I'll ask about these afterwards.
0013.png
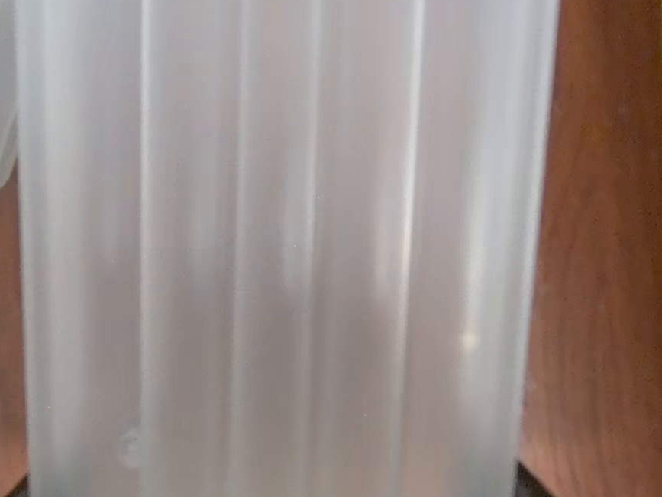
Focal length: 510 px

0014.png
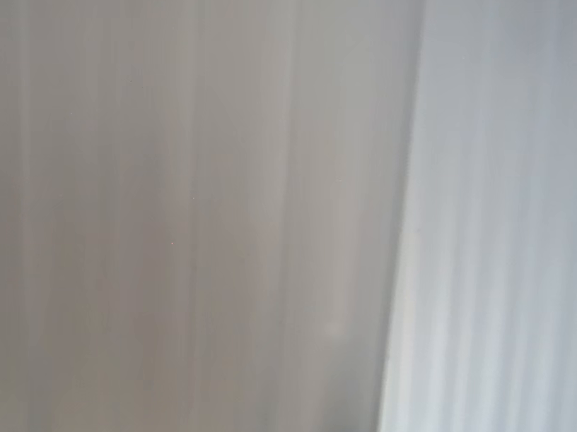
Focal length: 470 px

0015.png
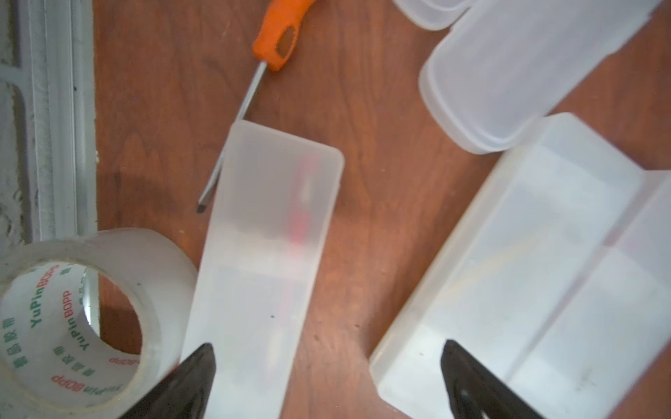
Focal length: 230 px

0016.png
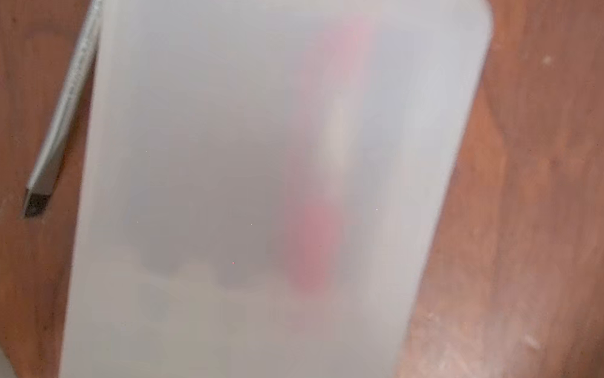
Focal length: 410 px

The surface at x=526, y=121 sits 4.4 inches from the camera.
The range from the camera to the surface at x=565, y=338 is 4.7 inches.
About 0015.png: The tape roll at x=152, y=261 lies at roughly 5.8 inches from the camera.
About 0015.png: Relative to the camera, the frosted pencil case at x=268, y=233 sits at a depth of 5.7 inches.
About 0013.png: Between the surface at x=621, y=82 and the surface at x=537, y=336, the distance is 2.2 inches.
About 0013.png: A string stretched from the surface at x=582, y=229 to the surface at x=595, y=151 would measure 0.7 inches.
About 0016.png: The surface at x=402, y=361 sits 4.5 inches from the camera.
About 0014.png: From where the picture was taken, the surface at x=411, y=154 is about 5.4 inches away.
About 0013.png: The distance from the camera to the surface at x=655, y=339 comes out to 5.1 inches.
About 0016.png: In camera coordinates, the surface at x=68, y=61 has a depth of 3.6 inches.
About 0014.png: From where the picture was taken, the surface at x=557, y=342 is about 6.8 inches away.
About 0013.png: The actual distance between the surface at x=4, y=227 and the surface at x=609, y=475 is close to 6.1 inches.
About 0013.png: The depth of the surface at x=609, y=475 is 5.4 inches.
